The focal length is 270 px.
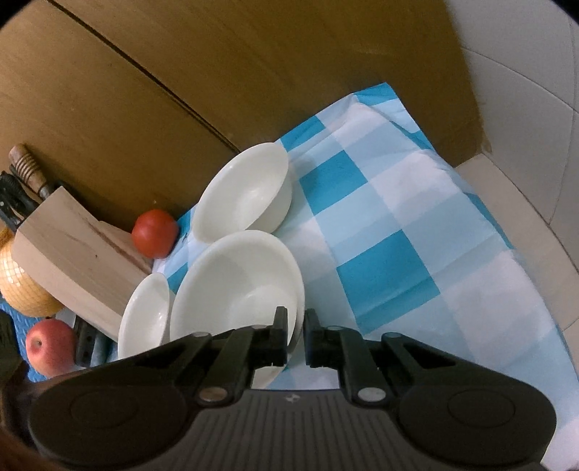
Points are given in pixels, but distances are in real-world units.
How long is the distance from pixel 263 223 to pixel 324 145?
11.4 centimetres

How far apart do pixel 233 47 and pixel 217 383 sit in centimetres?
30.5

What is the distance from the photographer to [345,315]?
16.9 centimetres

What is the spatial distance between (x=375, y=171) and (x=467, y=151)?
340 millimetres

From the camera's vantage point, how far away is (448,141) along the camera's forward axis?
1.218 ft

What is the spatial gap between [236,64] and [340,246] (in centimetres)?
22.9

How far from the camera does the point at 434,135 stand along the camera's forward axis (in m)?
0.36

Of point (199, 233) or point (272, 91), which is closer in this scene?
point (199, 233)

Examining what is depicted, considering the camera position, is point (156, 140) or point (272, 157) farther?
point (156, 140)

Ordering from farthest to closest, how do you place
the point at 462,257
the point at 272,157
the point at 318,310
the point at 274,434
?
the point at 272,157 > the point at 318,310 > the point at 462,257 > the point at 274,434

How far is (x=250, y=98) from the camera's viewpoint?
276 millimetres

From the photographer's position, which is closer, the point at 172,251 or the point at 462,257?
the point at 462,257

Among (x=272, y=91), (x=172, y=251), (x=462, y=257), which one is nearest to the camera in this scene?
(x=462, y=257)

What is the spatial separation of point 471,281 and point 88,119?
0.42 meters

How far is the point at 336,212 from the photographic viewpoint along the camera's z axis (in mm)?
212

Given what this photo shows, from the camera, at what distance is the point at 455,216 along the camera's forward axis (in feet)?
0.49

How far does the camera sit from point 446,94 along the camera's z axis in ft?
0.98

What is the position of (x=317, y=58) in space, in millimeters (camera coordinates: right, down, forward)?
(31, -223, 249)

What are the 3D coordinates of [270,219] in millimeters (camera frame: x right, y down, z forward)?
(-16, -28, 214)

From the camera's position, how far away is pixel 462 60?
25.4 cm

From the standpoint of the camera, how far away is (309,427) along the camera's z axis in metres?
0.05

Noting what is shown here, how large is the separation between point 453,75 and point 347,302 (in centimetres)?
36.7

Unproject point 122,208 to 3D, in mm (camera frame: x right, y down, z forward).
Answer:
(-257, -68, 351)
